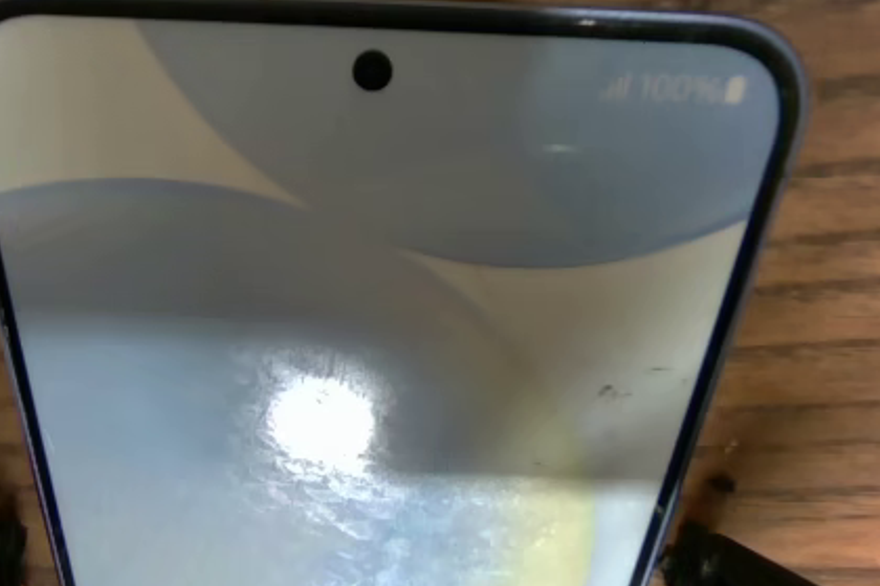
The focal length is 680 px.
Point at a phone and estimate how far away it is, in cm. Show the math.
Location: (371, 222)
Endpoints: (5, 343), (726, 343)
Size in pixels = 726 - 5 = 721 px
Physical size ≈ 7.6 cm
Depth = focal length * physical size / size in pixels = 680 * 7.6 / 721 = 7.2 cm
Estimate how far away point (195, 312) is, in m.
0.070
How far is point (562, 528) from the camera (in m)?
0.084
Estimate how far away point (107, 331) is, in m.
0.071
